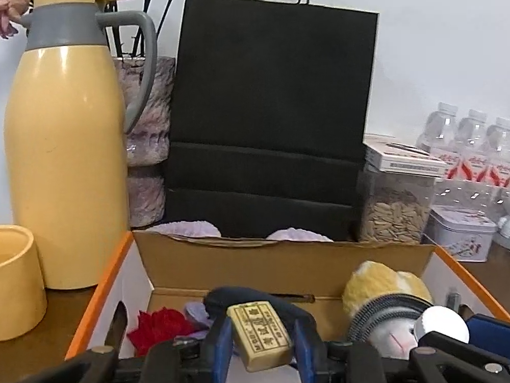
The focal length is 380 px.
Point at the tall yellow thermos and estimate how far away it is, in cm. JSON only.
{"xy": [67, 173], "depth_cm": 32.2}
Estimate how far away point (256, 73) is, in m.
0.444
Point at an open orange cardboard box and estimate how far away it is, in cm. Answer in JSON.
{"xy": [100, 291], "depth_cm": 25.1}
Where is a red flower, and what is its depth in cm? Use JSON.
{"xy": [156, 325], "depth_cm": 28.6}
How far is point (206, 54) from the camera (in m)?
0.434
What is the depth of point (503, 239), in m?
0.602
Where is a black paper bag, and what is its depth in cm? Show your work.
Pixel: (273, 122)
Edges: (171, 111), (365, 130)
Apparent size = sqrt((365 - 171)^2 + (130 - 111)^2) = 195 px
Physical size ≈ 25.0 cm
Depth = focal length * physical size / apparent size = 380 * 25.0 / 195 = 48.7 cm
